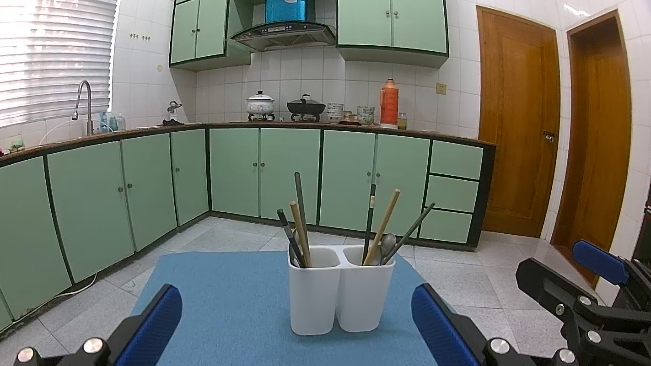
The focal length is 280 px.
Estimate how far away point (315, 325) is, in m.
0.394
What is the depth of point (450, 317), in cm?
8.4
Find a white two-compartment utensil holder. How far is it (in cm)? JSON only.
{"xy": [339, 287], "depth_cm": 38.6}
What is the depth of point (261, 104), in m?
2.141
